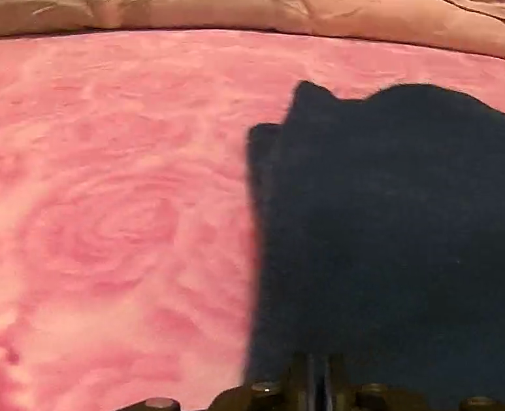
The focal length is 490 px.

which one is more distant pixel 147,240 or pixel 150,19 pixel 150,19
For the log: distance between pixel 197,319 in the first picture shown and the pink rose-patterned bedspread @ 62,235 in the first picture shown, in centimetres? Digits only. 10.1
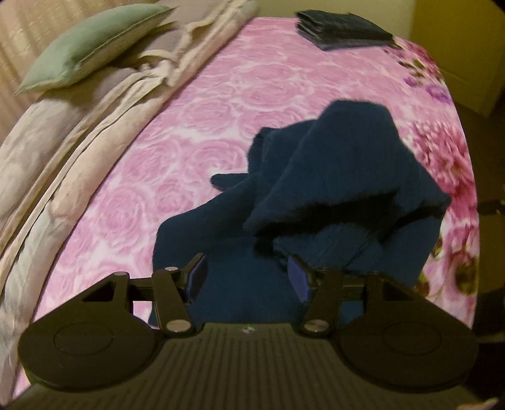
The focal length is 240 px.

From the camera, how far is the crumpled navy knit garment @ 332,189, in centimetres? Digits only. 18.5
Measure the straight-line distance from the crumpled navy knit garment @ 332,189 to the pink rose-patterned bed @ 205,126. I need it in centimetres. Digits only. 36.4
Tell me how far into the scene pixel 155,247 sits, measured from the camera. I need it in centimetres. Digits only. 29.1
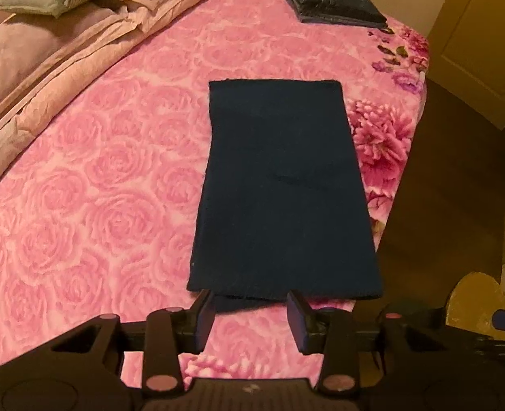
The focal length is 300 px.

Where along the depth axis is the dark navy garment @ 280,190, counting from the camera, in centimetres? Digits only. 49.3
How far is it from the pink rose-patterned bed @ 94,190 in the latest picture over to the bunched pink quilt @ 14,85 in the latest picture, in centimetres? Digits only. 33.6
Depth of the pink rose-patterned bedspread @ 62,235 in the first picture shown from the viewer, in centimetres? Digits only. 25.5
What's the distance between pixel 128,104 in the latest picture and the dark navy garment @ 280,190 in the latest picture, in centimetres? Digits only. 39.9
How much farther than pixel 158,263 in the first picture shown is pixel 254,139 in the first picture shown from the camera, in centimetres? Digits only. 11.0
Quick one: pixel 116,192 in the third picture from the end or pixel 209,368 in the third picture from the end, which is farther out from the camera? pixel 116,192 in the third picture from the end
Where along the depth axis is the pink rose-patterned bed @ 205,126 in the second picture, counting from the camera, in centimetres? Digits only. 47.5
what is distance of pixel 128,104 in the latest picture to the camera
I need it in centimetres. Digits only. 61.1
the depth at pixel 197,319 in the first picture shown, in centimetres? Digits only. 20.5
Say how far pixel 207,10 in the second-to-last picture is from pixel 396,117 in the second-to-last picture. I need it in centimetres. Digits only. 71.5
